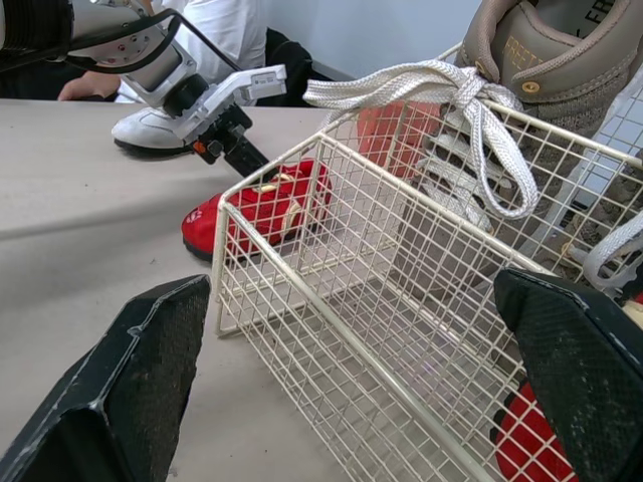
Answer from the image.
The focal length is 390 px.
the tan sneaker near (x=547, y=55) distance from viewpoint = 19.8 cm
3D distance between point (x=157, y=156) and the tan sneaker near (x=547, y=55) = 40.9 cm
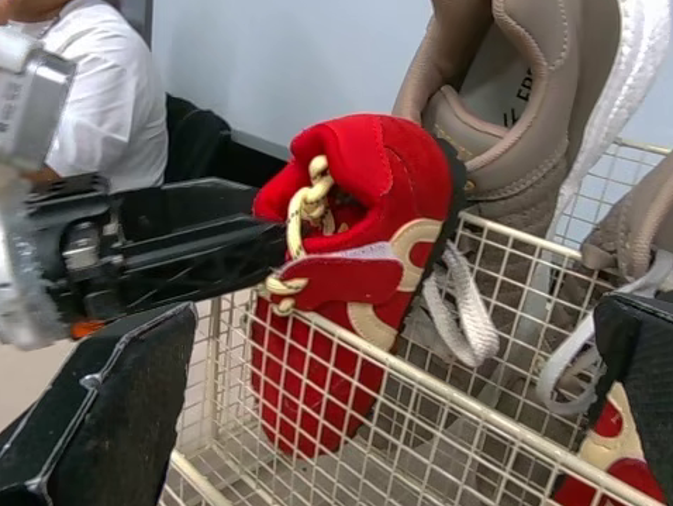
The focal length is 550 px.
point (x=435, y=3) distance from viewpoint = 22.5 cm
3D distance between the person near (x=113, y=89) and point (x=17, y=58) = 78.6 cm
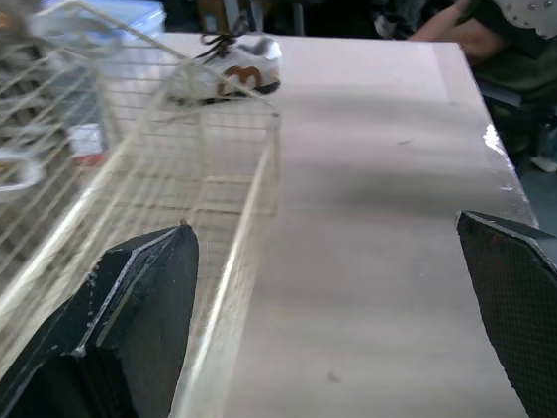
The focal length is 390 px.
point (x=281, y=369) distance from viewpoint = 25.8 cm
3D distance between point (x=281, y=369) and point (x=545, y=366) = 21.2 cm
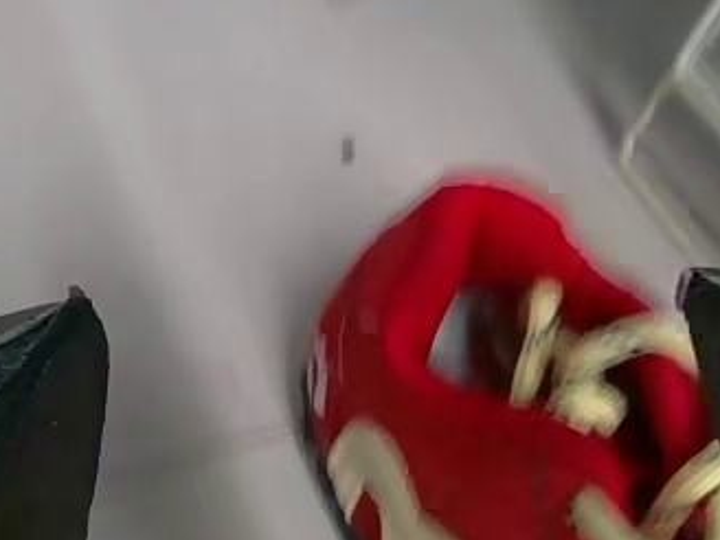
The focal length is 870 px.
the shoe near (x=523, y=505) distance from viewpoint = 14.5 cm
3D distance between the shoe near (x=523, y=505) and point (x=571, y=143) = 13.7 cm
